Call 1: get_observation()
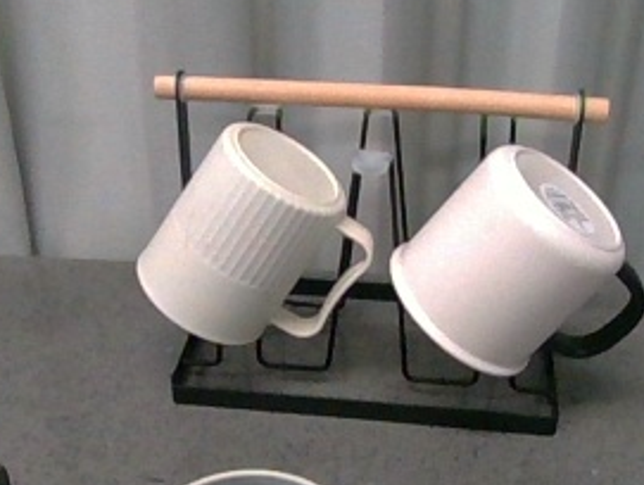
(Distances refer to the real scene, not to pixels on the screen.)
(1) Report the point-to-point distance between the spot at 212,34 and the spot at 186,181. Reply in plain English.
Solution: Between the spot at 212,34 and the spot at 186,181, the distance is 13.1 centimeters.
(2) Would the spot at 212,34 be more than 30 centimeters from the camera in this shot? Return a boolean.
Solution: True
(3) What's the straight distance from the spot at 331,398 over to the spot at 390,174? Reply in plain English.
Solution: In the real scene, the spot at 331,398 and the spot at 390,174 are separated by 13.3 centimeters, point to point.
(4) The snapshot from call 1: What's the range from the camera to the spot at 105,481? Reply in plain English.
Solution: The distance between the lens and the spot at 105,481 is 50.0 centimeters.
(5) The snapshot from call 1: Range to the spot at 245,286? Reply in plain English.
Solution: The photo places the spot at 245,286 at a depth of 49.5 centimeters.
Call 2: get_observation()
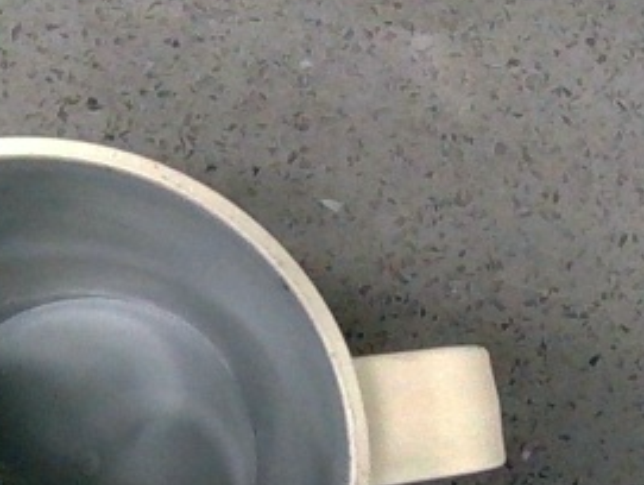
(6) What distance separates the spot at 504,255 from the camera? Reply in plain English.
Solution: The spot at 504,255 appears at a camera distance of 22.7 centimeters.
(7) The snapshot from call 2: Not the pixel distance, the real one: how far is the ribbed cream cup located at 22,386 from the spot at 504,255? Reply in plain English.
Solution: Straight-line distance, the ribbed cream cup located at 22,386 to the spot at 504,255: 11.4 centimeters.
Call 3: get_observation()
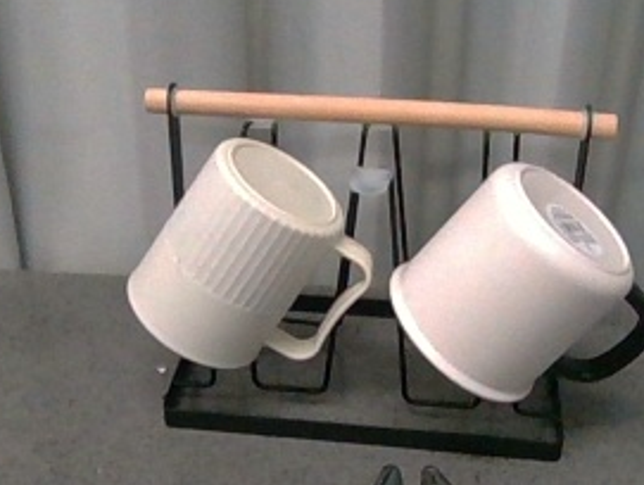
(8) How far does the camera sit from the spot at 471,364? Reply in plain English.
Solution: In this image, the depth of the spot at 471,364 is roughly 45.9 centimeters.
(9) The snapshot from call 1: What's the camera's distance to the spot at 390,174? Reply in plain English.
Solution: The spot at 390,174 sits 52.4 centimeters from the camera.
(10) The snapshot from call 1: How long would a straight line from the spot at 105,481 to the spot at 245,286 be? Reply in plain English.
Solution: Going straight from the spot at 105,481 to the spot at 245,286 covers 13.0 centimeters.
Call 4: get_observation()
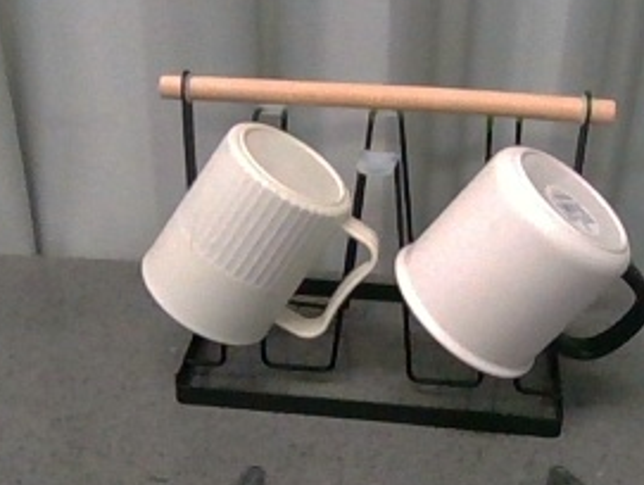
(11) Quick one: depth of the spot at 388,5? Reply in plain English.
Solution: From where the picture was taken, the spot at 388,5 is about 60.3 centimeters away.
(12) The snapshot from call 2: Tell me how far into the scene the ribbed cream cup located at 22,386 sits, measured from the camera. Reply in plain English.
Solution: The z-distance from the camera to the ribbed cream cup located at 22,386 is 19.8 centimeters.
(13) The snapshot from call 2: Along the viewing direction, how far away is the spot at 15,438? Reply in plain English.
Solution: The spot at 15,438 lies at roughly 19.6 centimeters from the camera.
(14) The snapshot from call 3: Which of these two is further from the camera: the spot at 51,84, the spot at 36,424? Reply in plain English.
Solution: When the spot at 51,84 and the spot at 36,424 are compared by camera distance, the farther is the spot at 51,84.
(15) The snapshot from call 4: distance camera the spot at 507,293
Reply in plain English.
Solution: Relative to the camera, the spot at 507,293 sits at a depth of 46.2 centimeters.
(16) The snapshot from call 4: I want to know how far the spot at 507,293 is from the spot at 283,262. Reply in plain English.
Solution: A string stretched from the spot at 507,293 to the spot at 283,262 would measure 11.5 centimeters.
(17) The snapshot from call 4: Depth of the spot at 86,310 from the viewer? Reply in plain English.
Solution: In camera coordinates, the spot at 86,310 has a depth of 64.7 centimeters.
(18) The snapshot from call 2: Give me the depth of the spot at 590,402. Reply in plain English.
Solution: As far as I can tell, the spot at 590,402 is 22.2 centimeters from the camera.
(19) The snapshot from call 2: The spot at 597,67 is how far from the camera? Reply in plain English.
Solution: Relative to the camera, the spot at 597,67 sits at a depth of 24.3 centimeters.
